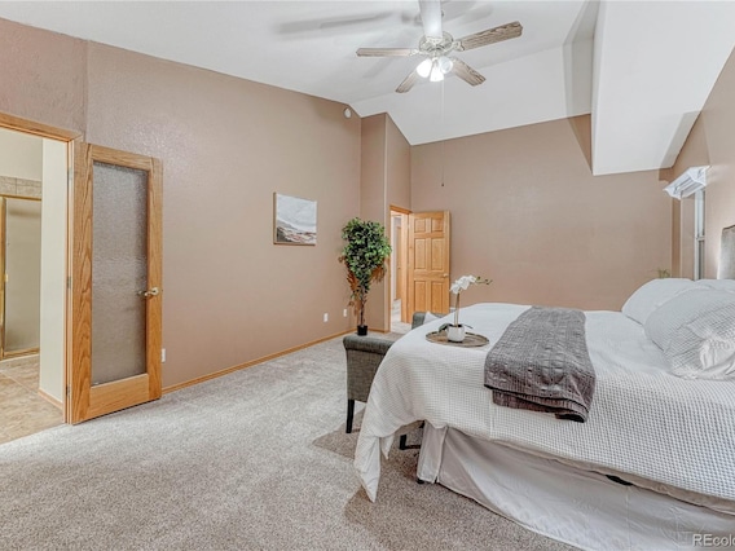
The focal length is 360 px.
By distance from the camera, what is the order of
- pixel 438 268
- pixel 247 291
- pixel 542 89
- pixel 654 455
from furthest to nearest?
pixel 438 268, pixel 542 89, pixel 247 291, pixel 654 455

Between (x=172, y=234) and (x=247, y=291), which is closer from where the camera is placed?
(x=172, y=234)

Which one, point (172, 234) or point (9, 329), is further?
point (9, 329)

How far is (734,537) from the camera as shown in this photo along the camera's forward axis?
1.34 metres

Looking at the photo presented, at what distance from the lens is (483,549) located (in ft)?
4.97

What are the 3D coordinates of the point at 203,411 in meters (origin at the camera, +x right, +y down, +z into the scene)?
(-1.29, 1.07, 2.77)

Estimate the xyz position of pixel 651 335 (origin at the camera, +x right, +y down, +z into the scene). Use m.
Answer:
(1.52, 0.32, 1.94)

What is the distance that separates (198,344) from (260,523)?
2150 mm

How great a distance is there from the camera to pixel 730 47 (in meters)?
2.58

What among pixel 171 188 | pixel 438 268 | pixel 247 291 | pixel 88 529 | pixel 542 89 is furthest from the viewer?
pixel 438 268

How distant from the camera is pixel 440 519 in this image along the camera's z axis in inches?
66.0

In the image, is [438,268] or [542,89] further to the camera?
[438,268]

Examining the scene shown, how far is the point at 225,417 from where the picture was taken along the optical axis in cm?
268

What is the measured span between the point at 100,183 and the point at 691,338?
3693 millimetres

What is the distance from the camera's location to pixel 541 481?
5.41 ft

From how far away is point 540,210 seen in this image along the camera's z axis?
5.24m

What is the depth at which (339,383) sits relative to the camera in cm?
341

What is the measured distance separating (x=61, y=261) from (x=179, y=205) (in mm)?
980

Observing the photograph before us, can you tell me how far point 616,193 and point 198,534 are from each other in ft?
18.5

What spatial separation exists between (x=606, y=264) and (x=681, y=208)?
39.3 inches

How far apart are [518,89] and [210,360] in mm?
4973

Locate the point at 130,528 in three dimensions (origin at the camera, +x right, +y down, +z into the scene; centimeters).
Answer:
(-107, 114, 159)

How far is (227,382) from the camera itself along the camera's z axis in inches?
135
